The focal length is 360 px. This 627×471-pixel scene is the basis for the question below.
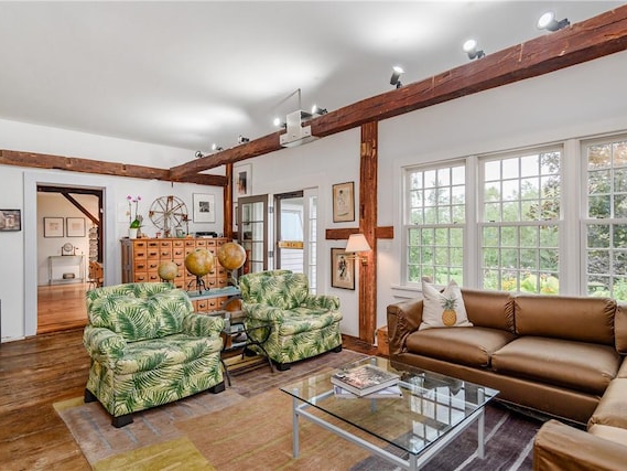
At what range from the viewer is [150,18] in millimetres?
2617

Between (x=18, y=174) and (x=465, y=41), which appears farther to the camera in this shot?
(x=18, y=174)

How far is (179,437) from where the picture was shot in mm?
2413

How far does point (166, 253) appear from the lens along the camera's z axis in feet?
19.1

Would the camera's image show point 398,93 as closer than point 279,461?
No

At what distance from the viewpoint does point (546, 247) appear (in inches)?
133

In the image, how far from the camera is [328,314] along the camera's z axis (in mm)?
4013

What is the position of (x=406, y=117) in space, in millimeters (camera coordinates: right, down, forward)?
(1078, -1377, 4259)

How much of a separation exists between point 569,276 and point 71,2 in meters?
4.38

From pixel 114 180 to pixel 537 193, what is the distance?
19.2 feet

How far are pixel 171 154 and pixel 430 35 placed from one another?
16.5 feet

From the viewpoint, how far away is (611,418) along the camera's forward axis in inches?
68.4

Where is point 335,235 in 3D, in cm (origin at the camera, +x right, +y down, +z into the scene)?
(30, 0, 499)

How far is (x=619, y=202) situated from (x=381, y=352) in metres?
2.53

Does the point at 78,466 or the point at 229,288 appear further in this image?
the point at 229,288

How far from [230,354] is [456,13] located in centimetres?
382

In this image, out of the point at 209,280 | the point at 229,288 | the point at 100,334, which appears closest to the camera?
the point at 100,334

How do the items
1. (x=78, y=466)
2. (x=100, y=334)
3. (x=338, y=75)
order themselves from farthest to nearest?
1. (x=338, y=75)
2. (x=100, y=334)
3. (x=78, y=466)

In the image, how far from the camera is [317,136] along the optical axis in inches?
160

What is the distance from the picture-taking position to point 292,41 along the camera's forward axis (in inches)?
116

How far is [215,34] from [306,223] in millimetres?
3093

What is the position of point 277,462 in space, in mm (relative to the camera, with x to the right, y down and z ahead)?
(-215, 1334, 2139)

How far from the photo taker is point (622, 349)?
8.50ft
